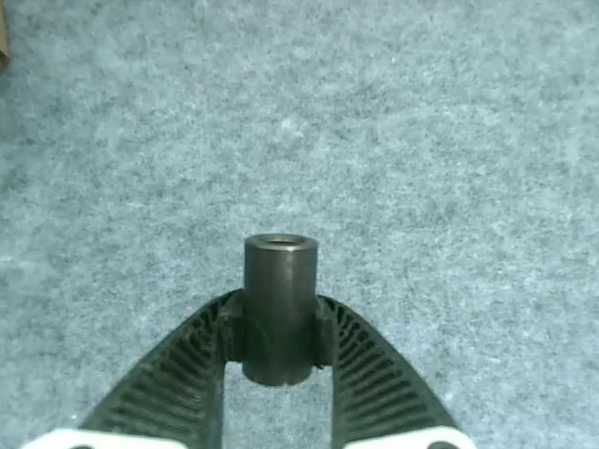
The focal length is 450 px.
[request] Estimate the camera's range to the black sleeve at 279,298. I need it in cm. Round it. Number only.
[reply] 11
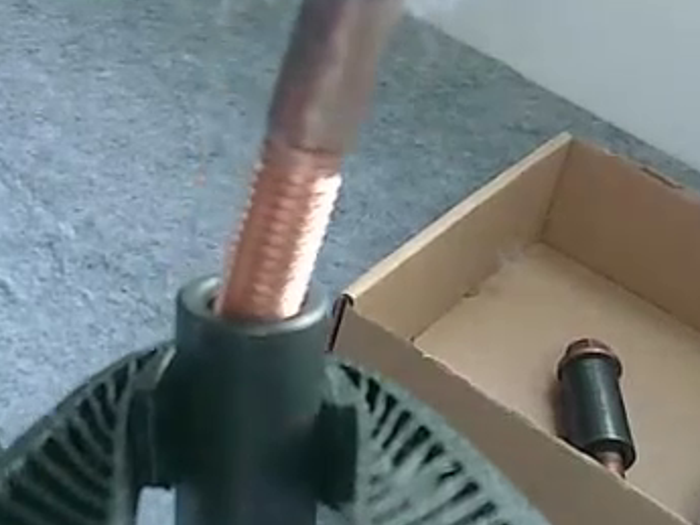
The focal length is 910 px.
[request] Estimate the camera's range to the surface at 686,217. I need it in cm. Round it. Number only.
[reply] 34
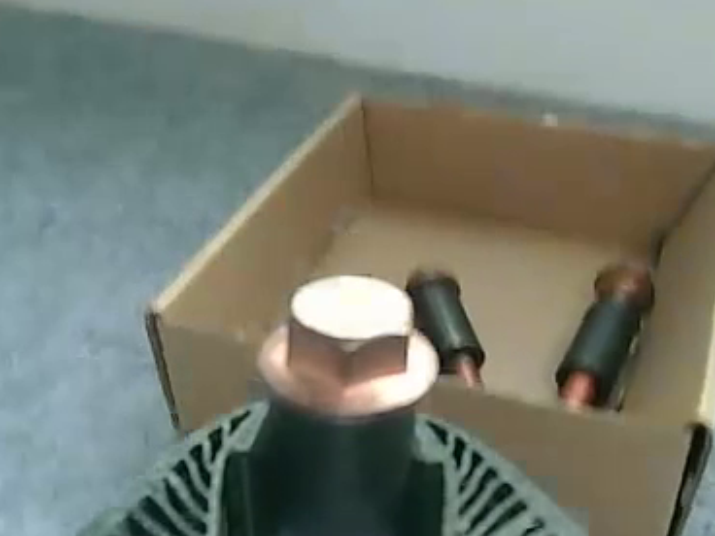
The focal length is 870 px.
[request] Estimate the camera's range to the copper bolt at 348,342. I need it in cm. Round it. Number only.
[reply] 10
